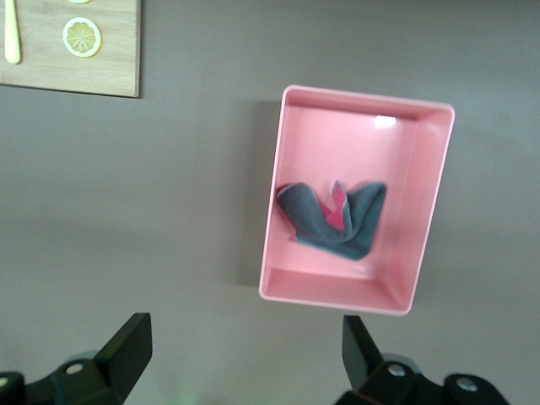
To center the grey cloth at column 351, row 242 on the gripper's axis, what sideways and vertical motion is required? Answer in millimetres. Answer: Right 152 mm, then down 54 mm
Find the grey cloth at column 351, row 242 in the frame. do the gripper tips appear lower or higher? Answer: Lower
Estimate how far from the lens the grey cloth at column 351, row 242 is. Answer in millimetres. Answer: 568 mm
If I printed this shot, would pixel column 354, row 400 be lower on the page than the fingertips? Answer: Yes
